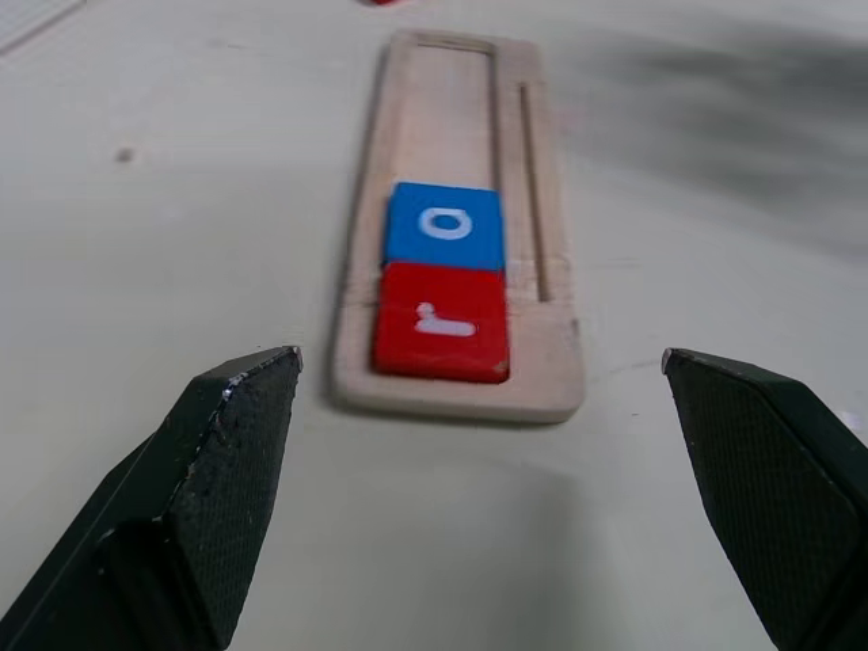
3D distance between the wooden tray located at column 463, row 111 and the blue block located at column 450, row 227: 8.8 cm
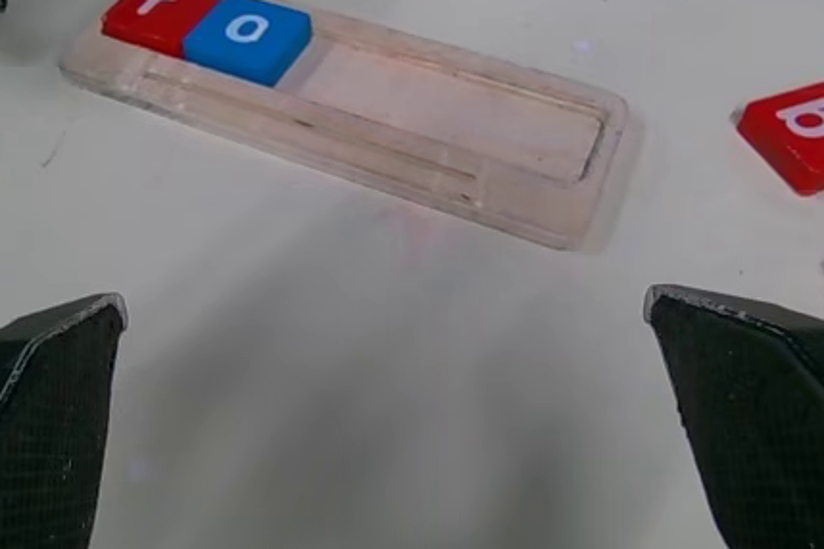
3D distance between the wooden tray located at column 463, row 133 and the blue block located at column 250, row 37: 7.0 cm
